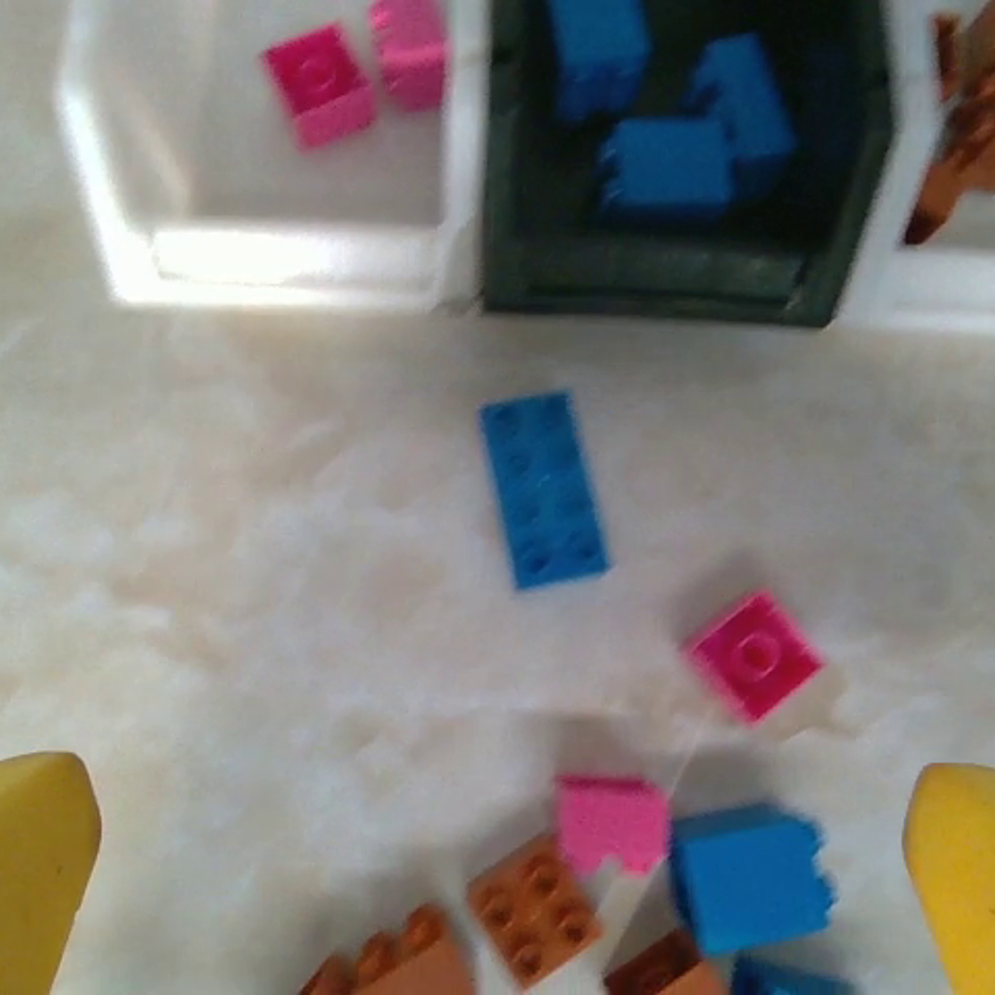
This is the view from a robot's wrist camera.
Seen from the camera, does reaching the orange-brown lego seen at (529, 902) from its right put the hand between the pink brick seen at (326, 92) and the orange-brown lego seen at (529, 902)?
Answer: no
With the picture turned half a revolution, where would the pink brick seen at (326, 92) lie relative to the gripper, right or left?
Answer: right
